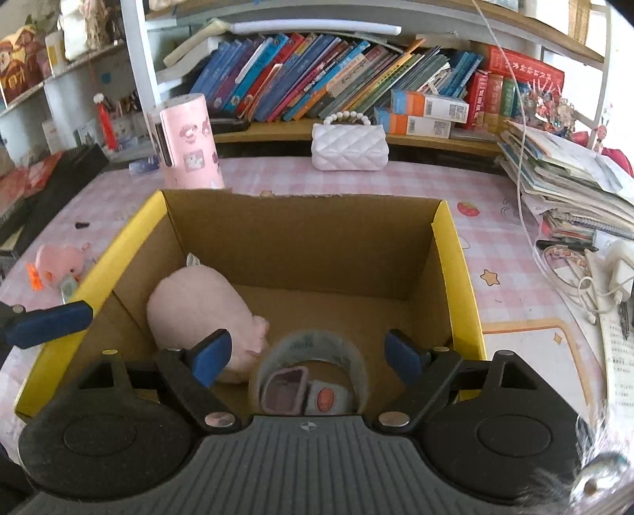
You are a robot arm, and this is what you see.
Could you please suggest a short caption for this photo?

Gripper above an open box on a desk

How far away from the viewer does pixel column 196, row 236 sit, in centimeters? A rough figure will do. Leave out the unit.

26

For this photo, is the white quilted purse at column 348, row 147 or the pink cylinder at column 188, row 143 closer to the camera?

pink cylinder

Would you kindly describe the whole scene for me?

A black gripper with blue fingertips reaches toward an open cardboard box with yellow edges, which holds a pink plush toy and a few other items. The box sits on a desk with a pink checked cover, with a stack of papers to the right. Behind it are shelves with a row of colourful books and a small white quilted bag.

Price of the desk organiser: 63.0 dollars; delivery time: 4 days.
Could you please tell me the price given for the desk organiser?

The desk organiser's price is given as 63.0 dollars.

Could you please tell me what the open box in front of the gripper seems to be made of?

It seems to be made of cardboard.

If I'm looking through this camera, how far away is the small pink toy at column 59, row 261, in centimeters? A rough figure will do. Leave out the unit.

29

The point at column 194, row 313 is how far from the camera, in centimeters? A rough figure will do. Leave out the unit.

20

